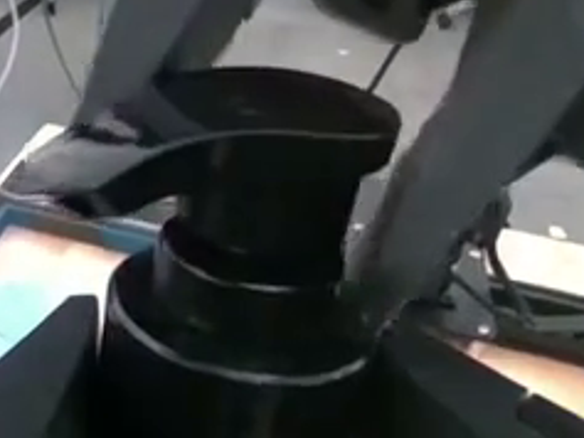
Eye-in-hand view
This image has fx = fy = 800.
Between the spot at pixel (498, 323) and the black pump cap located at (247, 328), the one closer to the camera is the black pump cap located at (247, 328).
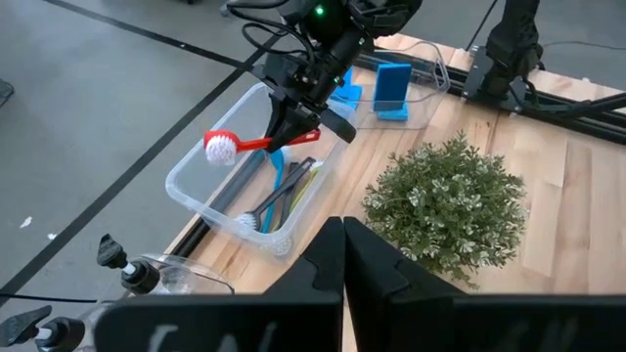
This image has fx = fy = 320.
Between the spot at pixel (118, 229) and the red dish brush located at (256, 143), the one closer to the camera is the red dish brush located at (256, 143).
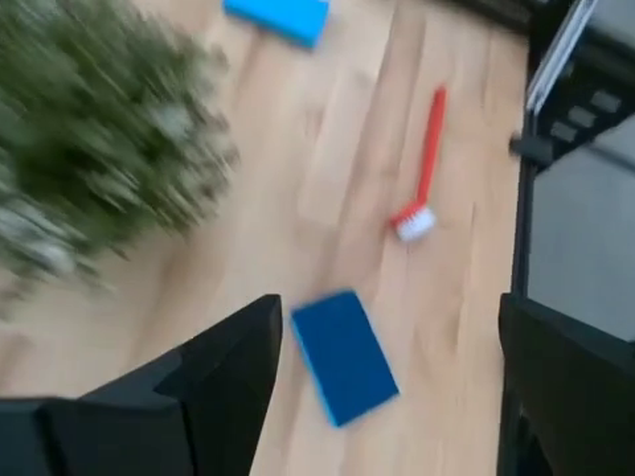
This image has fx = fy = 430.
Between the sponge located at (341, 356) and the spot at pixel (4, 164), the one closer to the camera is the spot at pixel (4, 164).
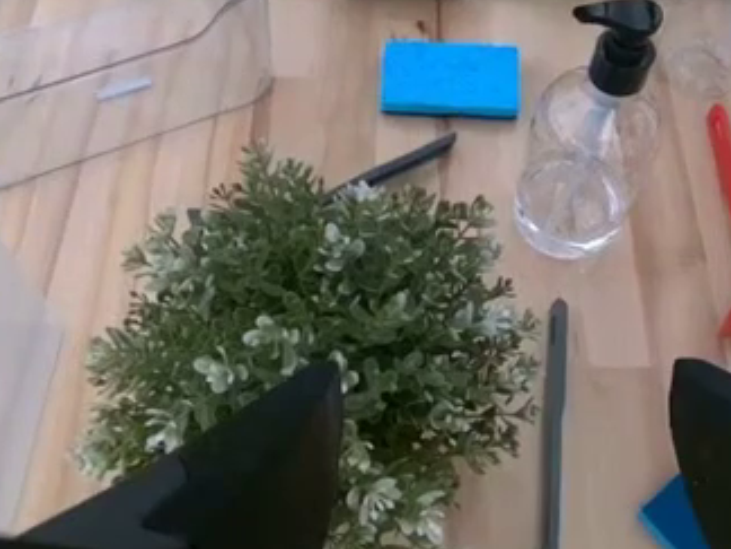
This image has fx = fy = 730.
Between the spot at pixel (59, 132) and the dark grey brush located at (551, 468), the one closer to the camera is the dark grey brush located at (551, 468).
